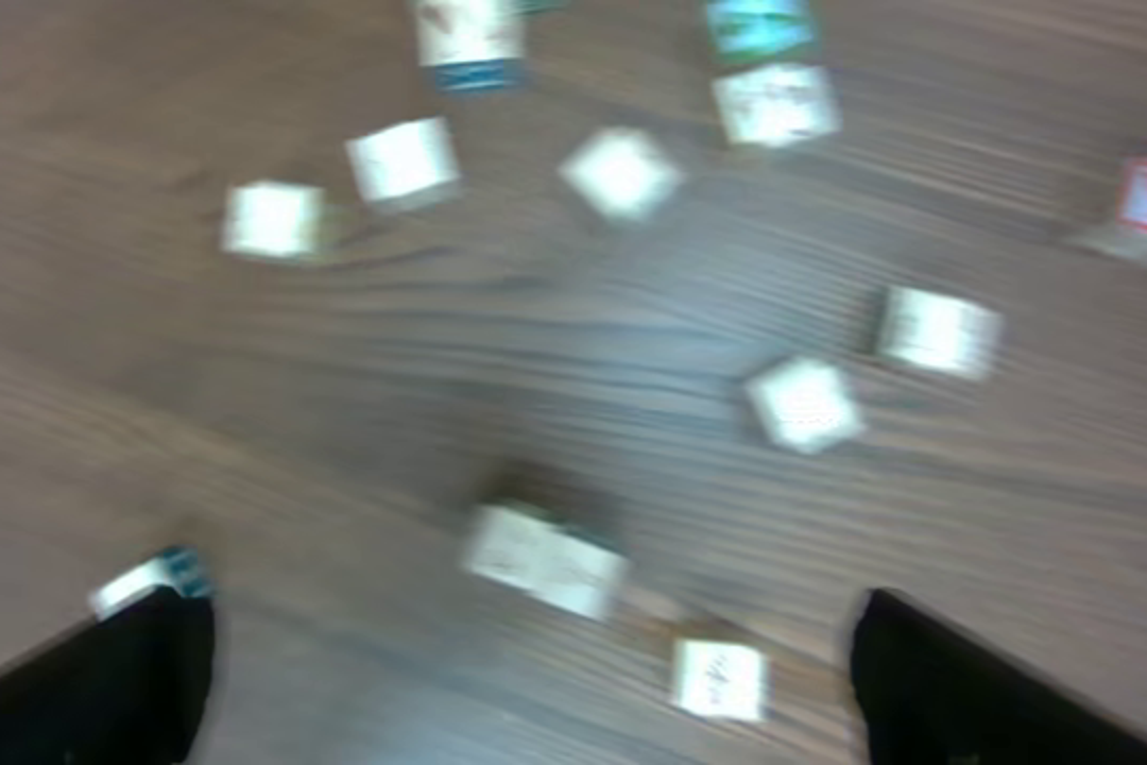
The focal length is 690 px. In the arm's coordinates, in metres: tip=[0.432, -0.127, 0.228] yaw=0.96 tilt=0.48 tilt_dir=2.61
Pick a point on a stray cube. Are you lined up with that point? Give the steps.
Stray cube: pixel (939, 336)
Where the gripper would land: (524, 466)
Error right in the image ~ 0.174 m
Error up in the image ~ 0.060 m
Image right, in the arm's axes = (cos(yaw), sin(yaw)) = (cos(0.96), sin(0.96)) = (0.574, 0.819)
Image up, in the arm's axes = (-sin(yaw), cos(yaw)) = (-0.819, 0.574)
Move = error right * image right + error up * image up = 0.174 * (0.574, 0.819) + 0.060 * (-0.819, 0.574) = (0.051, 0.177) m
Target = tip + move = (0.432, -0.127) + (0.051, 0.177) = (0.483, 0.050) m
Length of the move = sqrt(0.051**2 + 0.177**2) = 0.184 m
Lined up (within 0.02 m)? 0.184 >= 0.02, so no
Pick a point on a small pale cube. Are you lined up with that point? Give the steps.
Small pale cube: pixel (797, 392)
Where the gripper would land: (524, 466)
Error right in the image ~ 0.116 m
Error up in the image ~ 0.036 m
Image right, in the arm's axes = (cos(yaw), sin(yaw)) = (cos(0.96), sin(0.96)) = (0.574, 0.819)
Image up, in the arm's axes = (-sin(yaw), cos(yaw)) = (-0.819, 0.574)
Move = error right * image right + error up * image up = 0.116 * (0.574, 0.819) + 0.036 * (-0.819, 0.574) = (0.037, 0.116) m
Target = tip + move = (0.432, -0.127) + (0.037, 0.116) = (0.469, -0.011) m
Length of the move = sqrt(0.037**2 + 0.116**2) = 0.122 m
Lined up (within 0.02 m)? 0.122 >= 0.02, so no
